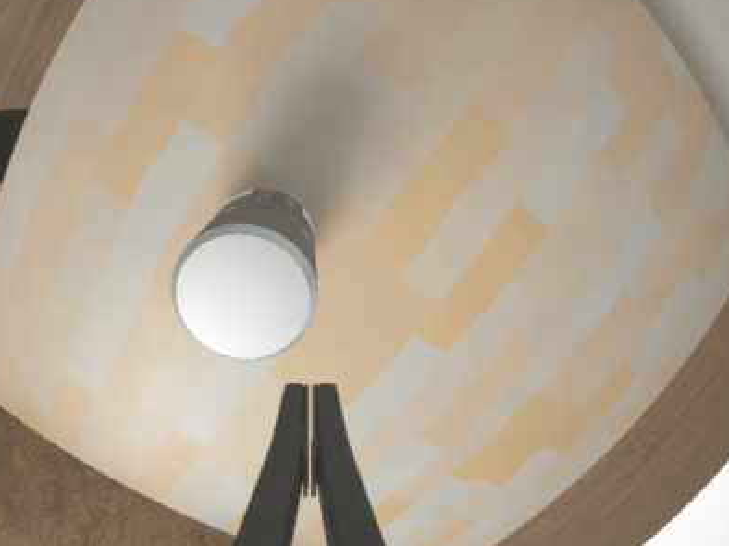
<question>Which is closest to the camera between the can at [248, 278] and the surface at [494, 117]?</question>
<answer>can at [248, 278]</answer>
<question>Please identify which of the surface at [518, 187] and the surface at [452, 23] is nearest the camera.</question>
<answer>surface at [452, 23]</answer>
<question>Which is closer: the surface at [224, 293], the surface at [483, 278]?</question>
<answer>surface at [224, 293]</answer>
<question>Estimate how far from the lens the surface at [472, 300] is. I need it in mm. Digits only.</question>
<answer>331</answer>
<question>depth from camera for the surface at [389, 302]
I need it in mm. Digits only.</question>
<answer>321</answer>
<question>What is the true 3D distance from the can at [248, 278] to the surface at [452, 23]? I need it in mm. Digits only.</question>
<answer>229</answer>
